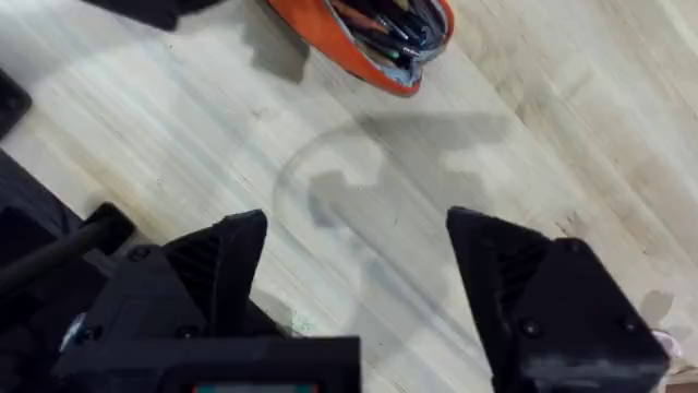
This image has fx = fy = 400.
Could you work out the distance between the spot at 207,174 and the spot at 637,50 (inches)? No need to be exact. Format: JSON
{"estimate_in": 19}
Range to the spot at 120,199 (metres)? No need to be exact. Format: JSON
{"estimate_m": 0.47}
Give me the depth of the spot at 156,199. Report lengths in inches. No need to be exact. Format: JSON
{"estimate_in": 18}
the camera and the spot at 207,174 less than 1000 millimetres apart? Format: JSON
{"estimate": true}
